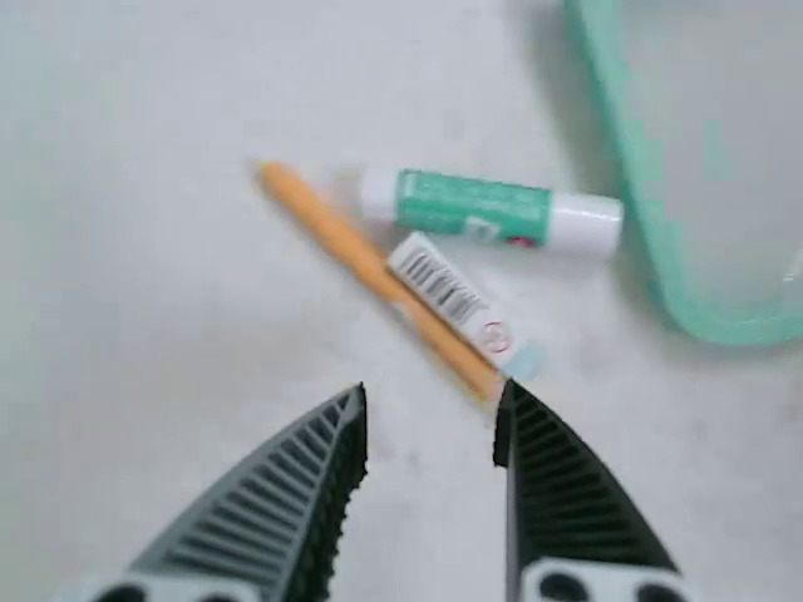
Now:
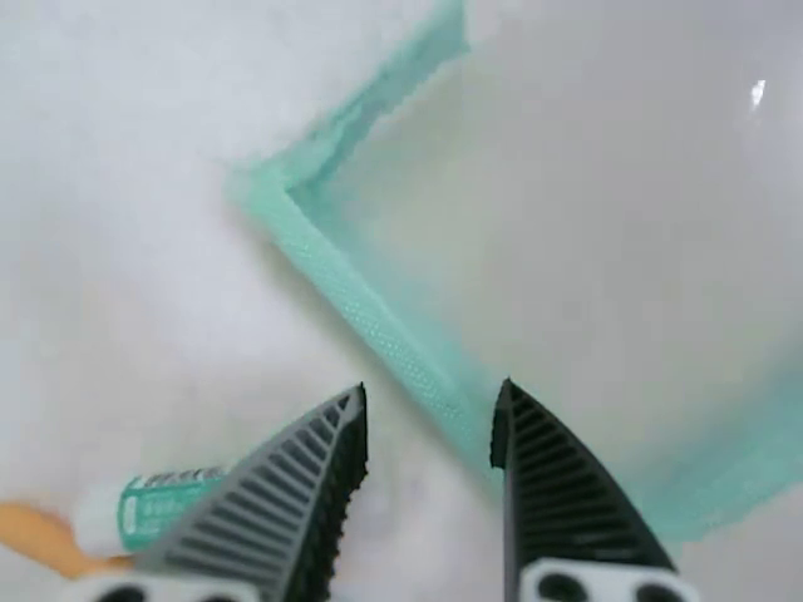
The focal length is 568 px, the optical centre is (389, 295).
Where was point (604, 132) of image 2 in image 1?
out of view
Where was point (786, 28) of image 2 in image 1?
out of view
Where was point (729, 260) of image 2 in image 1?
out of view
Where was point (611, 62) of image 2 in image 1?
out of view
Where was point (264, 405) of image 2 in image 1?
[521, 141]
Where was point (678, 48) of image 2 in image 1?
out of view
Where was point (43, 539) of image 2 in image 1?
[308, 191]
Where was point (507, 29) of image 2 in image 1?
out of view
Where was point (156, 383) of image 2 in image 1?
[446, 98]
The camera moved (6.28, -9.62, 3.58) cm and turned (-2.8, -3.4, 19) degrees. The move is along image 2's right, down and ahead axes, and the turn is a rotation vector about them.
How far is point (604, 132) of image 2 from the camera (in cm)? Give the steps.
Same point in image 1: out of view, so can't triangulate
Estimated depth ≈ 12.7 cm
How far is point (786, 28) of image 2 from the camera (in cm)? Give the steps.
Same point in image 1: out of view, so can't triangulate
Estimated depth ≈ 12.0 cm
